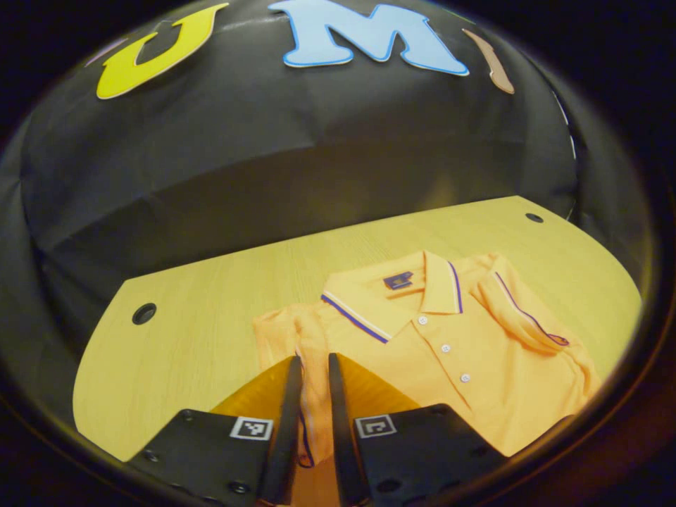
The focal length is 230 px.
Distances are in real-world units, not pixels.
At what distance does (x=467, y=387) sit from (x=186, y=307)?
14.05 inches

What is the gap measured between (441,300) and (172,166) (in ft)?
1.48

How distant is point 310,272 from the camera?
312mm

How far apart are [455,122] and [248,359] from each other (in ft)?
1.89

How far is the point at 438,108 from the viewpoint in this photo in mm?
323

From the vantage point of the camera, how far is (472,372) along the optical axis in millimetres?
153

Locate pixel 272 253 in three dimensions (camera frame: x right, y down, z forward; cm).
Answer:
(-10.9, 0.0, 36.2)

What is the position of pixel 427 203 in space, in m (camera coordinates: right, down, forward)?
(0.192, -0.121, 0.442)

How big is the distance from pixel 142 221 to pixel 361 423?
479 millimetres

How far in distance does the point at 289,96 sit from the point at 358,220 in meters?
0.28

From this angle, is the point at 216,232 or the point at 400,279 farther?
the point at 216,232

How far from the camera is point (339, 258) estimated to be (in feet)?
1.09

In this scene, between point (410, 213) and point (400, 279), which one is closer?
point (400, 279)

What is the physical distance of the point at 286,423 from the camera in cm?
6.5

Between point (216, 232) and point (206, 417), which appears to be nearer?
point (206, 417)

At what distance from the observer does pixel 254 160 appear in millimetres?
314

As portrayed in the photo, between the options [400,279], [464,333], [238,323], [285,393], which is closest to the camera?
[285,393]

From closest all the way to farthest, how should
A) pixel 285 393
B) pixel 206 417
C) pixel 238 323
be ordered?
pixel 206 417 < pixel 285 393 < pixel 238 323

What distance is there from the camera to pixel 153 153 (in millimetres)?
250

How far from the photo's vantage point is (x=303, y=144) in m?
0.32

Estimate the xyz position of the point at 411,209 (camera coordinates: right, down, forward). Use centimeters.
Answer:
(15.3, -10.3, 44.0)

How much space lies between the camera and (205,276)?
322 millimetres

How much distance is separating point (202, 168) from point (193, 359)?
1.055 feet
